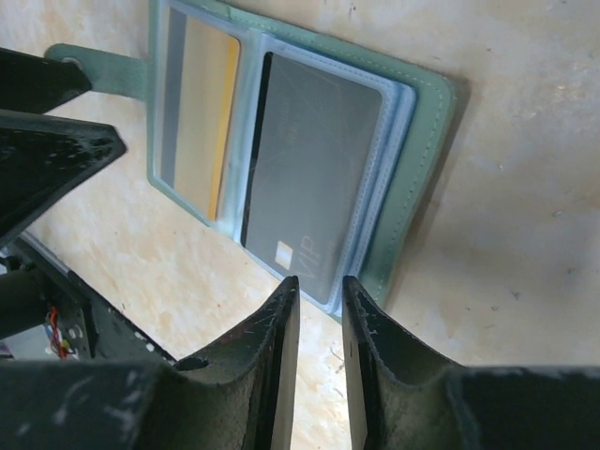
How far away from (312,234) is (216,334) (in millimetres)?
127

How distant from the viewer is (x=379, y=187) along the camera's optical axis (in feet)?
0.44

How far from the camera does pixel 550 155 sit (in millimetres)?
105

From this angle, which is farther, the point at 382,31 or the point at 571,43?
the point at 382,31

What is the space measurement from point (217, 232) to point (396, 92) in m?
0.13

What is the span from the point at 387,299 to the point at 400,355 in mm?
79

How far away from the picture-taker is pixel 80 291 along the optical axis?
0.40 meters

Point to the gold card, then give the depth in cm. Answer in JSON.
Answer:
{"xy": [205, 122], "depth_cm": 18.6}

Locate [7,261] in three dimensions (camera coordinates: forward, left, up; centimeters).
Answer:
(47.8, 32.8, -4.1)

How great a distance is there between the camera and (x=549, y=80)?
0.329ft

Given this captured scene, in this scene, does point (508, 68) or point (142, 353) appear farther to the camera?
point (142, 353)

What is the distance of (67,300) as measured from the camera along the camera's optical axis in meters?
0.41

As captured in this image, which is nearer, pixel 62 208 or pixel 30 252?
pixel 62 208

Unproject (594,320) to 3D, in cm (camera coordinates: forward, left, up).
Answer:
(10.8, -8.4, -2.7)

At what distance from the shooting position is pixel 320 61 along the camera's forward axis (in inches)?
5.38

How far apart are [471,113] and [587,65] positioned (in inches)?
1.21

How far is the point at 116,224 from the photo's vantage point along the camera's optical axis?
1.003ft

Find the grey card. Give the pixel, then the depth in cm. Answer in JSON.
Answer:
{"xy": [309, 178], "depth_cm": 15.2}

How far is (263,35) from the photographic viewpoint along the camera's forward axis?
0.492 ft
